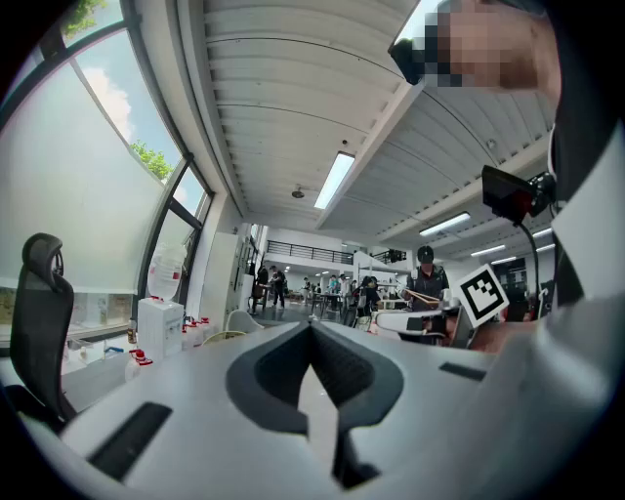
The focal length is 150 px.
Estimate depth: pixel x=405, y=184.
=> I'd estimate 205.1 cm.
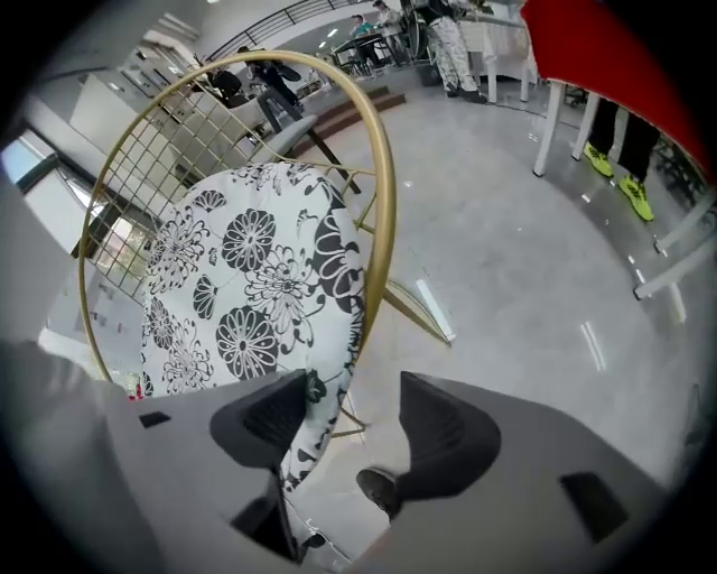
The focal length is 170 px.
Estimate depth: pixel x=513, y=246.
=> I'd estimate 56.3 cm.
